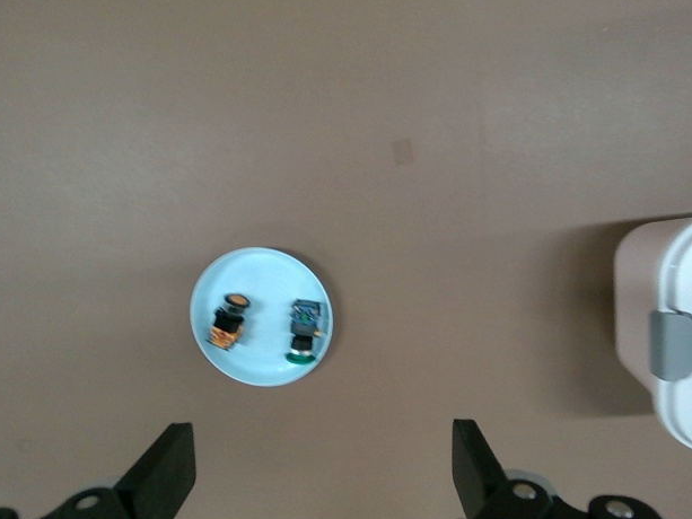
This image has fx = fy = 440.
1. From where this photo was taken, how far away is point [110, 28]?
Relative to the camera, point [110, 28] sits at a depth of 54.1 centimeters.
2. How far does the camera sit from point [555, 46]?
From the look of it, point [555, 46] is 49.8 centimeters from the camera.
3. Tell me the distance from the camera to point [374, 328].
Point [374, 328] sits 57.1 centimeters from the camera.
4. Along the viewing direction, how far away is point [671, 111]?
From the lens, point [671, 111] is about 49.8 centimeters away.
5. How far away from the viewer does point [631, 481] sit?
Point [631, 481] lies at roughly 57.2 centimeters from the camera.
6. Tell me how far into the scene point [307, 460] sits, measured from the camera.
From where the picture was taken, point [307, 460] is about 61.0 centimeters away.
